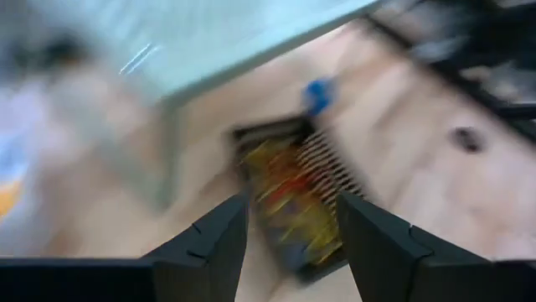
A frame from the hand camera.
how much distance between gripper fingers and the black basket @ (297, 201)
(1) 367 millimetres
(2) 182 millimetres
2
